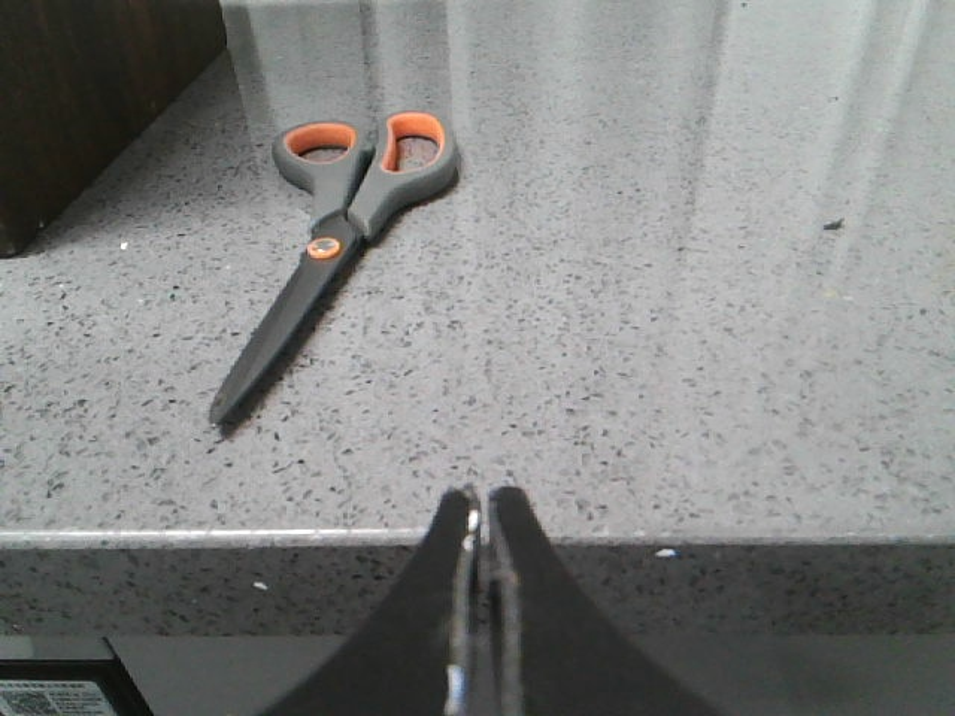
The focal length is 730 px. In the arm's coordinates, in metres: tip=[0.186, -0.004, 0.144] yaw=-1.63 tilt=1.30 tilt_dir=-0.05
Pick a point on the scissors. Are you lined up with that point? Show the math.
Scissors: pixel (351, 196)
Where the gripper would land if it went straight down: (497, 667)
Error right in the image ≈ -0.049 m
Error up in the image ≈ 0.184 m
Image right, in the arm's axes = (cos(yaw), sin(yaw)) = (cos(-1.63), sin(-1.63)) = (-0.059, -0.998)
Image up, in the arm's axes = (-sin(yaw), cos(yaw)) = (0.998, -0.059)
Move = error right * image right + error up * image up = -0.049 * (-0.059, -0.998) + 0.184 * (0.998, -0.059) = (0.187, 0.038) m
Goal = tip + move = (0.186, -0.004) + (0.187, 0.038) = (0.373, 0.034) m
Distance to move = sqrt(0.187^2 + 0.038^2) = 0.191 m
Lined up (within 0.02 m)? 0.191 >= 0.02, so no
